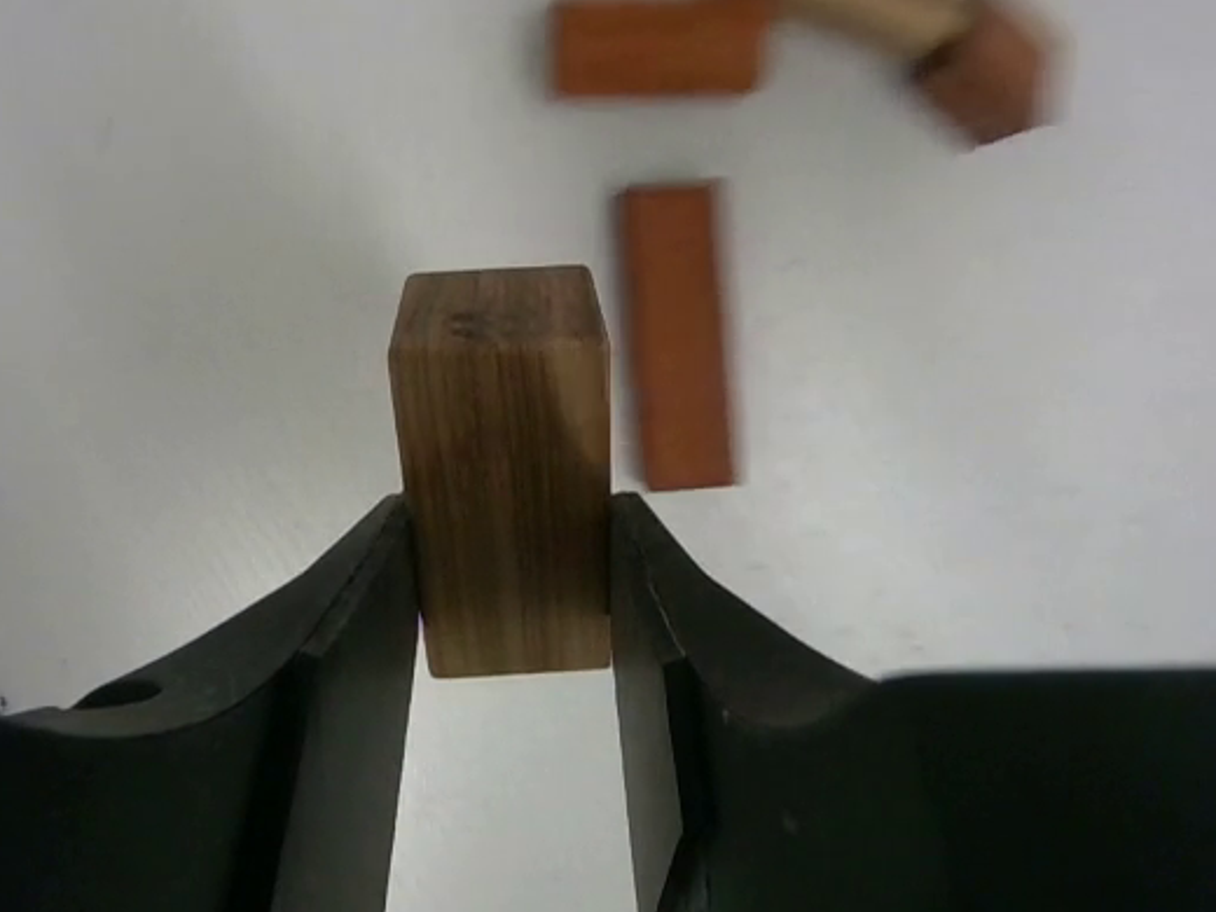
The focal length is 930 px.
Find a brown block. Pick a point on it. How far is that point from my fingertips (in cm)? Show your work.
Where the fingertips would meet: pixel (516, 514), depth: about 14.9 cm
Brown block: pixel (501, 354), depth: about 12.8 cm
Forward = object depth - fingertip depth = 12.8 - 14.9 = -2.1 cm
Right of the fingertips: about -0.1 cm
Down from the fingertips: about -2.5 cm
Straight-line distance = sqrt(forward^2 + right^2 + down^2) = sqrt((-2.1)^2 + (-0.1)^2 + (-2.5)^2) = 3.3 cm
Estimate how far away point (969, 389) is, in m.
0.291
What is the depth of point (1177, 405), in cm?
29.3
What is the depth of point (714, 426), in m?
0.276
